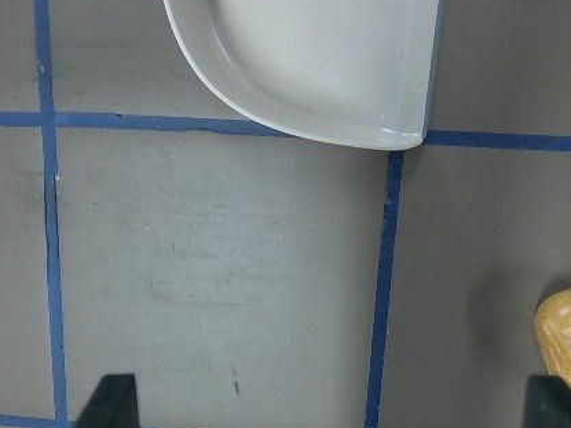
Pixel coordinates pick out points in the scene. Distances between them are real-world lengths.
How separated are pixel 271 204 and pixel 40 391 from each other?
0.240 meters

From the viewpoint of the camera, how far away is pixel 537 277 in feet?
1.458

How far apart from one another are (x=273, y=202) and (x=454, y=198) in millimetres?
126

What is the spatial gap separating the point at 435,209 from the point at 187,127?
18.2 cm

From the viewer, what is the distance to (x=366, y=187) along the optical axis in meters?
0.449

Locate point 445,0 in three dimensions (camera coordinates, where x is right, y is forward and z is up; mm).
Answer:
(105, 425, 140)

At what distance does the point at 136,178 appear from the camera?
1.490 ft

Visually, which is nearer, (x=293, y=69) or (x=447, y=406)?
(x=293, y=69)

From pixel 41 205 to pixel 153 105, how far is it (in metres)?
0.114

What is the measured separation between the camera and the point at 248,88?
0.428 metres

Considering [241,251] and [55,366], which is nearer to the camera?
[241,251]

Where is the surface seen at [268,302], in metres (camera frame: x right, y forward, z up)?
(-0.012, 0.462, -0.064)

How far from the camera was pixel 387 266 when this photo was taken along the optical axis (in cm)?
45.3

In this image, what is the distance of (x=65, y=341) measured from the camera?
487mm

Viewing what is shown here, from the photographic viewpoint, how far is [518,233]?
44.0cm

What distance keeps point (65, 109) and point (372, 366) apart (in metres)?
0.290

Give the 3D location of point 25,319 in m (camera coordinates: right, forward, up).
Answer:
(-0.200, 0.483, -0.081)

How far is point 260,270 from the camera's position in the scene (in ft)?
1.503

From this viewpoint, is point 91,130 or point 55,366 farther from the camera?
point 55,366

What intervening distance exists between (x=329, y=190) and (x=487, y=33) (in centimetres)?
14.6

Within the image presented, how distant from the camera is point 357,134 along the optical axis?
428 mm
